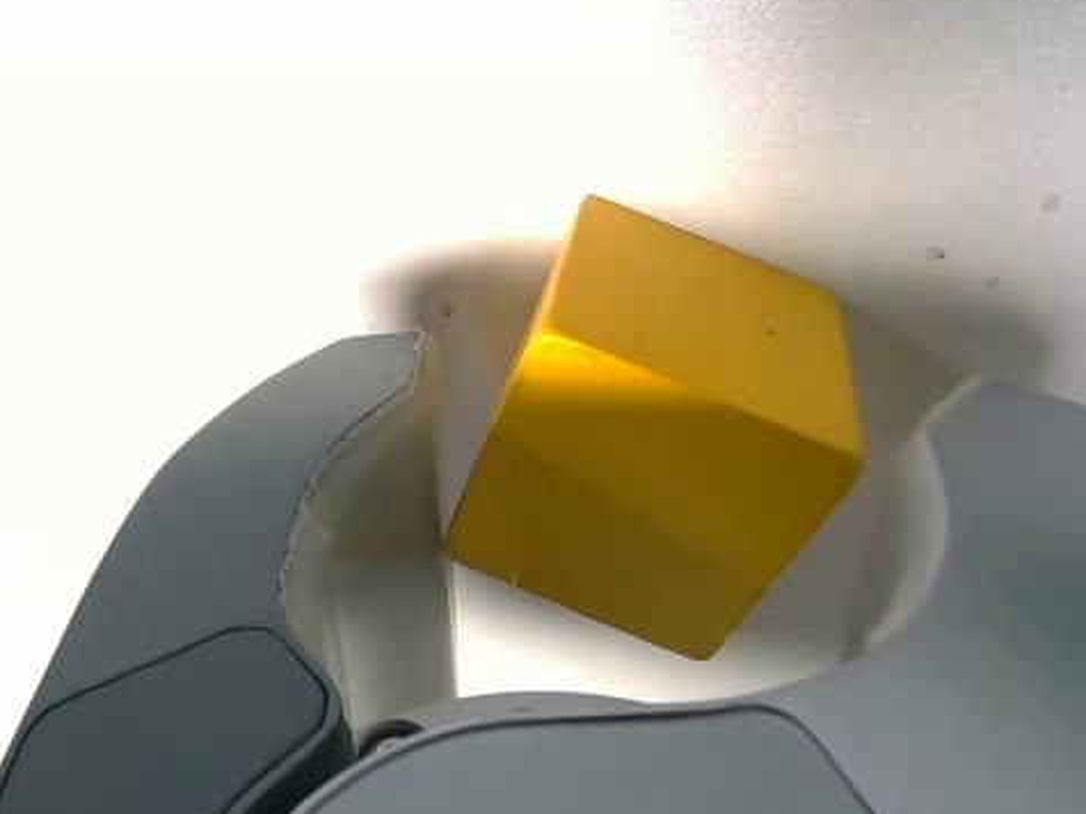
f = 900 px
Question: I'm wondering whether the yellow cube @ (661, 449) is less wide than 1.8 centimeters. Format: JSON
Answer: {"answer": false}

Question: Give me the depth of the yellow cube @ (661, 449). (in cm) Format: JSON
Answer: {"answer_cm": 10.1}

